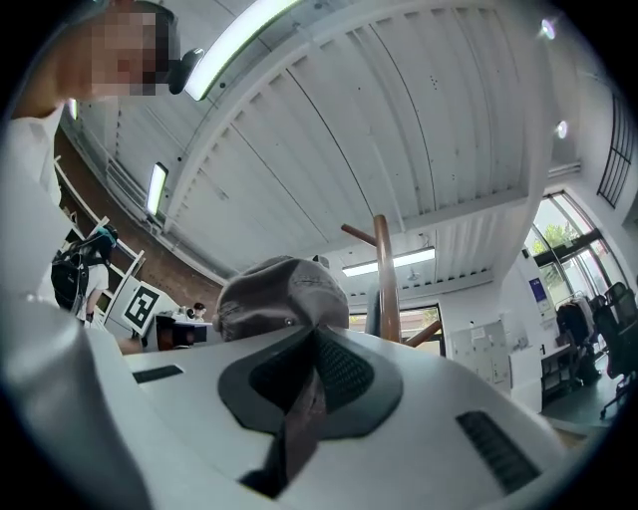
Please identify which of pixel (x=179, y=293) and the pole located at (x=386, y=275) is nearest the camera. The pole located at (x=386, y=275)
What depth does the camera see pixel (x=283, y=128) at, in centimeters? About 113.9 cm
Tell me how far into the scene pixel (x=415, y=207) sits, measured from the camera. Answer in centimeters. About 153.2 cm
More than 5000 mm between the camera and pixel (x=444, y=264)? Nope
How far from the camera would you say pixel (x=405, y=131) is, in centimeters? About 97.9 cm
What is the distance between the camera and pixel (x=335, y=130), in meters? About 1.109 m
